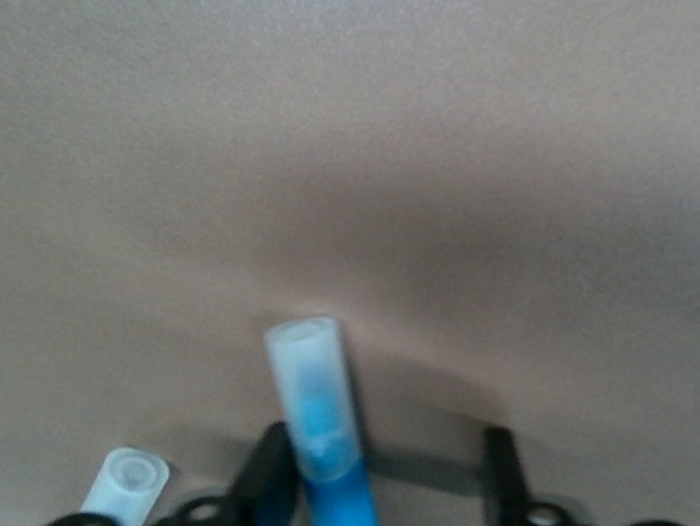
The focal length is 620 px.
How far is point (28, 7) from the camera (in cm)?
12.9
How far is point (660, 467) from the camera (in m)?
0.156
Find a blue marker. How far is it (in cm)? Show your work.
Position in the image: (343, 523)
Edges: (302, 479), (365, 465)
Apparent span = √((365 - 302)² + (479 - 465)²) = 65 px
Actual span ≈ 1.5 cm
Depth = focal length × actual span / apparent span = 620 × 1.5 / 65 = 14.3 cm
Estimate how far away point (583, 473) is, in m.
0.156
